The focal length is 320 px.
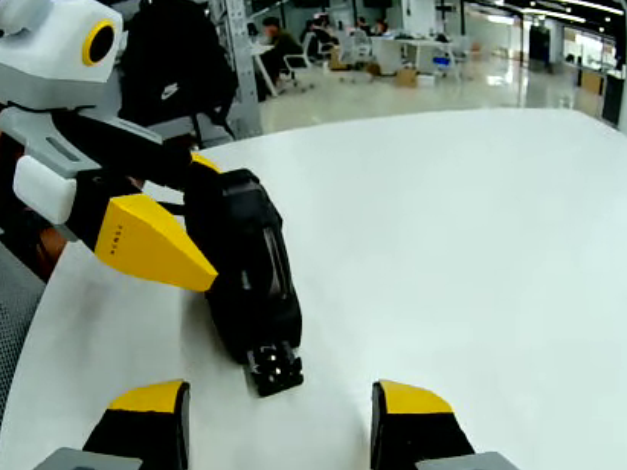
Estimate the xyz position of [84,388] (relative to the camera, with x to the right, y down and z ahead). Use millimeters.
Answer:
(-132, 94, 140)

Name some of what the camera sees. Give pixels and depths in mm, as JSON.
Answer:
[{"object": "small metal hook", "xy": [275, 365], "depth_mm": 153}]

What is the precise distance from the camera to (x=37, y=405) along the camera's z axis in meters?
0.122

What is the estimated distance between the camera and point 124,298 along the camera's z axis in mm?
222

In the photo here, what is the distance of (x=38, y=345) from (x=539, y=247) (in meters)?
0.413

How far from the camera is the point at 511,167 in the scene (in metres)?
0.342

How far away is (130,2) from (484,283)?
1593 mm

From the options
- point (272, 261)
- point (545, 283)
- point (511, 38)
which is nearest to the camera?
point (272, 261)

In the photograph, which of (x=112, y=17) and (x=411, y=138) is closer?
(x=112, y=17)

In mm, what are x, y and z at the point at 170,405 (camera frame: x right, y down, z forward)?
(-44, 54, 84)

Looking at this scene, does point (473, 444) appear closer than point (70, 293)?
Yes

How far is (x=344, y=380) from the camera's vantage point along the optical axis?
0.163 m

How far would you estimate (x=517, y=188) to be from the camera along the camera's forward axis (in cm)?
30.1

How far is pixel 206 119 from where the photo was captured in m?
1.012

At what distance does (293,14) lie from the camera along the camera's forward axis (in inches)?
180.39

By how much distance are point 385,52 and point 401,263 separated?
479.4cm

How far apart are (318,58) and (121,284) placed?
17.348 ft

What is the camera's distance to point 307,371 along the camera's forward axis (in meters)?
0.171
